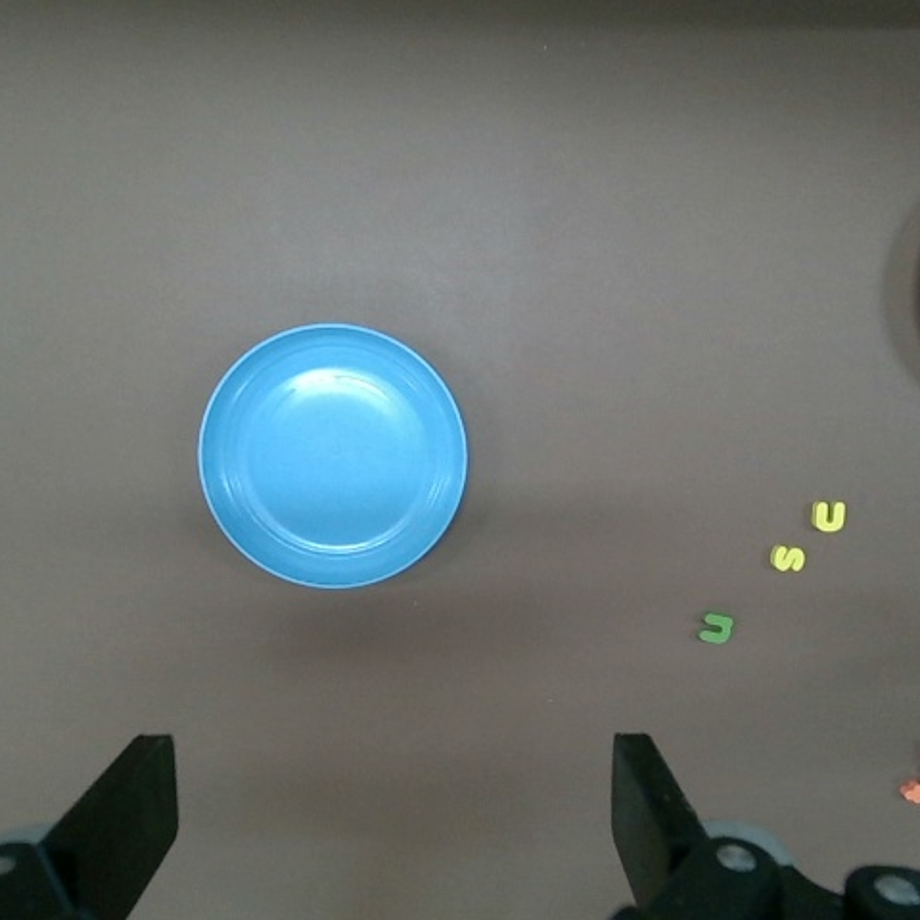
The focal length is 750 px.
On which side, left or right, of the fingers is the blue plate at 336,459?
Left
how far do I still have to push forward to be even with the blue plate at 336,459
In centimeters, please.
41.0 cm
